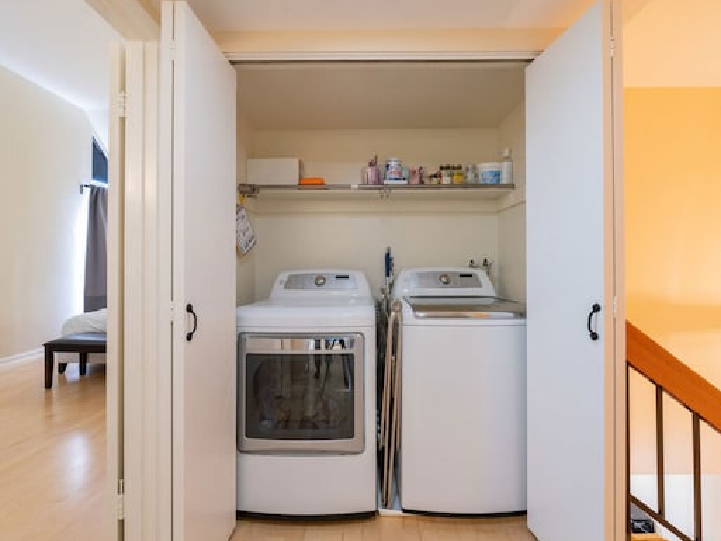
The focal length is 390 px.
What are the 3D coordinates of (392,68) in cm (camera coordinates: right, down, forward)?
(15, -93, 179)

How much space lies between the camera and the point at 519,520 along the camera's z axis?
1.68 metres

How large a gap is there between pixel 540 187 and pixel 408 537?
1.53 meters

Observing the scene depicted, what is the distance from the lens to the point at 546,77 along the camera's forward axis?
149 cm

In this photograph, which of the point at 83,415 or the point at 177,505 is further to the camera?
the point at 83,415

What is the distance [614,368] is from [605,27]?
41.1 inches

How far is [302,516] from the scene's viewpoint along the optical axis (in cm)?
171

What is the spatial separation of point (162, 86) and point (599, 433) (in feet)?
5.74

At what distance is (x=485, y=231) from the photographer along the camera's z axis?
2.54 meters

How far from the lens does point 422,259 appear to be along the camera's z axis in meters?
2.57

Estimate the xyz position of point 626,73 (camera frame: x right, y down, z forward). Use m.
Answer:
(1.46, -1.08, 2.07)

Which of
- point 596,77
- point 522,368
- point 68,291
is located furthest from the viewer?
point 68,291

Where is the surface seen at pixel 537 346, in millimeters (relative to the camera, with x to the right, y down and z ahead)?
(718, 306, 1545)

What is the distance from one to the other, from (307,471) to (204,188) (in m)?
1.22

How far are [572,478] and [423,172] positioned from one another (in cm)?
175

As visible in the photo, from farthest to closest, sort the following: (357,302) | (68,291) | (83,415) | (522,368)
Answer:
(68,291)
(83,415)
(357,302)
(522,368)

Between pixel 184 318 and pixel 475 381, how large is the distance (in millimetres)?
1170

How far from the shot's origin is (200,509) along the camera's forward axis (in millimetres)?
1362

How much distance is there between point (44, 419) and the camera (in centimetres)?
287

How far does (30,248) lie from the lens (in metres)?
4.58

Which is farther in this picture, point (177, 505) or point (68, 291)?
point (68, 291)

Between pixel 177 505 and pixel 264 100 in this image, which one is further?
pixel 264 100

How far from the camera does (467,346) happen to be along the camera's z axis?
167 centimetres
